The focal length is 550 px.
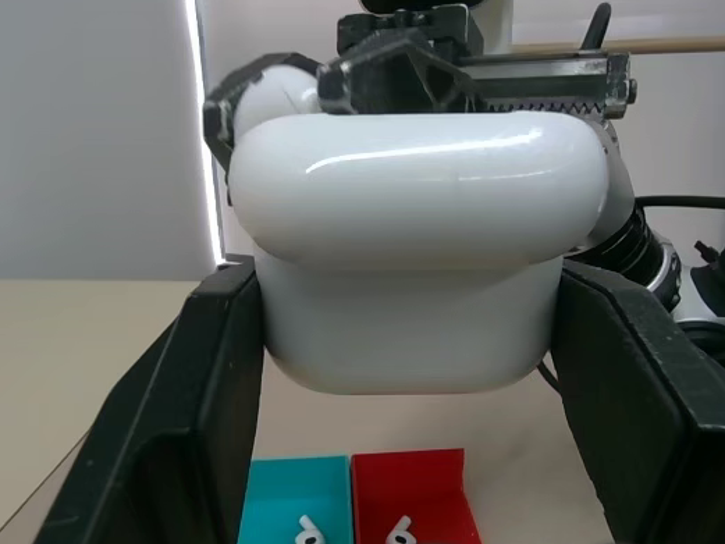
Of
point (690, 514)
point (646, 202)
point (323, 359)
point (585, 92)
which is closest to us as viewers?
point (690, 514)

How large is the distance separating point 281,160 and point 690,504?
64 mm

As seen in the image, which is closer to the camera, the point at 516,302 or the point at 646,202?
the point at 516,302

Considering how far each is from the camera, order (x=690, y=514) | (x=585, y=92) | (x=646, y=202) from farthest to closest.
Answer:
(x=646, y=202)
(x=585, y=92)
(x=690, y=514)

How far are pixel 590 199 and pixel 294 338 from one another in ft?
0.162

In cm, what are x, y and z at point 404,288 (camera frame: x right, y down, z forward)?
(0.6, 0.2, 8.4)

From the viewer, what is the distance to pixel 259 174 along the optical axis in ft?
0.229

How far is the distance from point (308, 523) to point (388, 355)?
255 mm

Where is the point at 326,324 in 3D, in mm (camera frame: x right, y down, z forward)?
(-6, 8, 88)

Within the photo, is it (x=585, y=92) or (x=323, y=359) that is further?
(x=585, y=92)

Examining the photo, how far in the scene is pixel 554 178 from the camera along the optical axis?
6.9 cm

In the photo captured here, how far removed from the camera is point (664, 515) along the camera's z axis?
67 mm

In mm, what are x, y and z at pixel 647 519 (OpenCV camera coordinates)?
(35, 30, 68)

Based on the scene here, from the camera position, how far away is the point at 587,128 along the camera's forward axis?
0.244 ft

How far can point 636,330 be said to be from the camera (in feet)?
0.233

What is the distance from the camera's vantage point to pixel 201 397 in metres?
0.063

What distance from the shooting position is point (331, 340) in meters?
0.089

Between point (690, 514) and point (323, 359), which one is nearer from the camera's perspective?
point (690, 514)

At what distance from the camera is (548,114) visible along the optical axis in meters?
0.074

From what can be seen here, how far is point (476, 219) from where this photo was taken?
0.070 meters

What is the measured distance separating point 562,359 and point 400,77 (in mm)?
56

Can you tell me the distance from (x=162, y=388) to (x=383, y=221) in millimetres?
33

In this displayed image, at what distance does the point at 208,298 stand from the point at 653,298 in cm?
6.4
